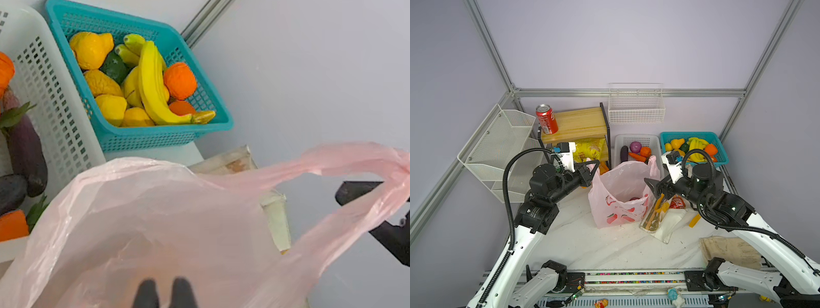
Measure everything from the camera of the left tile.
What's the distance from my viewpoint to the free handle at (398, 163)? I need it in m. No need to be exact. 0.21 metres
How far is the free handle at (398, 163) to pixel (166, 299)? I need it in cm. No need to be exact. 12 centimetres
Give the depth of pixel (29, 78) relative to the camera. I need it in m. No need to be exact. 0.61 metres
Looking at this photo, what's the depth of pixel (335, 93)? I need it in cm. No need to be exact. 82 centimetres
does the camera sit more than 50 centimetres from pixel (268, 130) yes
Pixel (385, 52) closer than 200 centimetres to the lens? yes
